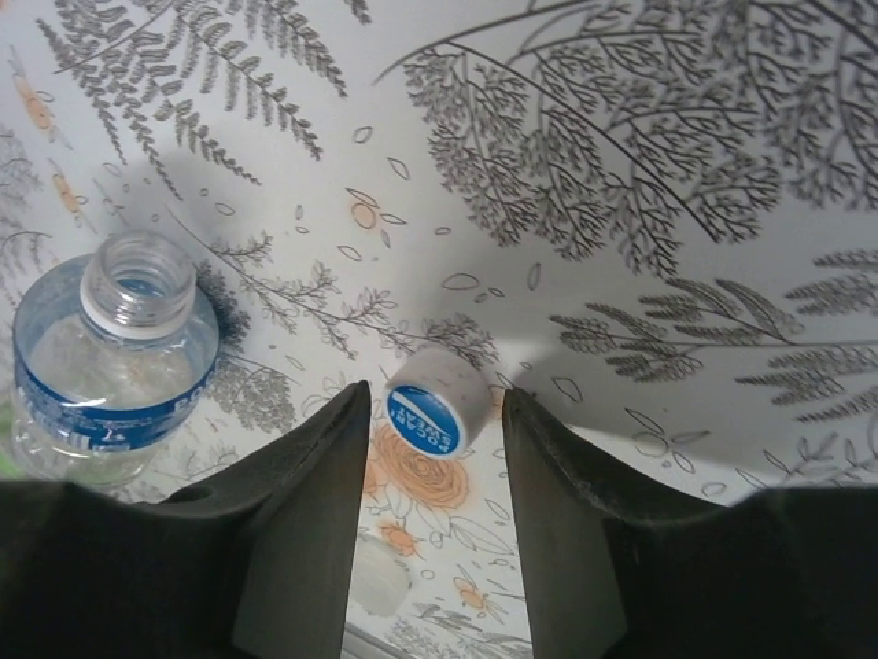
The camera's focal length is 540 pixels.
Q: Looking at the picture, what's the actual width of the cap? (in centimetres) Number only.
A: 2.9
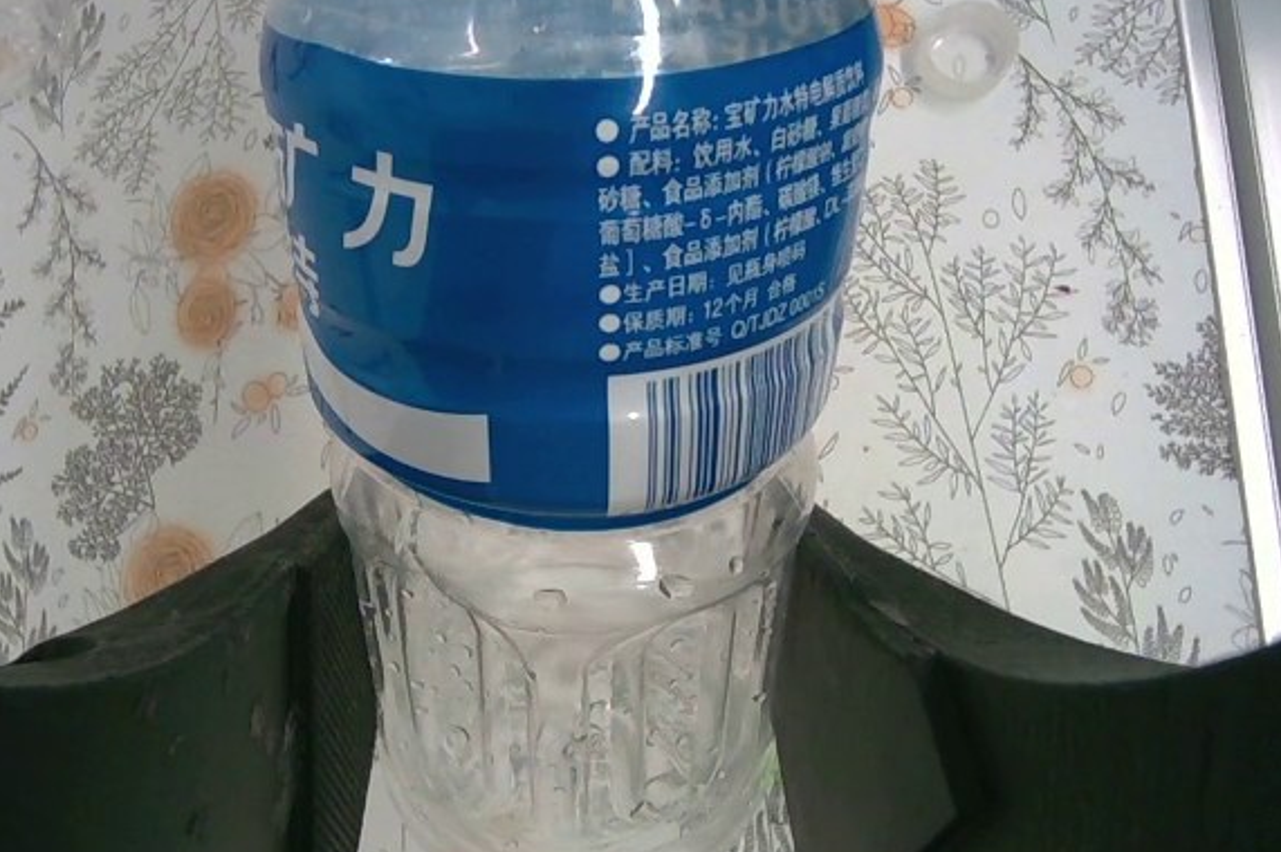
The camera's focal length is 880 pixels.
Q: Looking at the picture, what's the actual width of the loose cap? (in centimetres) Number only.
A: 4.3
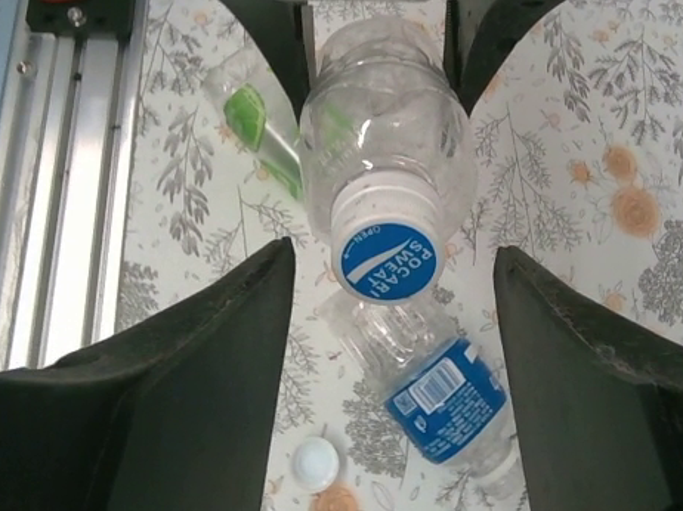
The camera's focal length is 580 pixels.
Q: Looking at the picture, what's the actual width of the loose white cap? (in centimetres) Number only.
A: 3.0
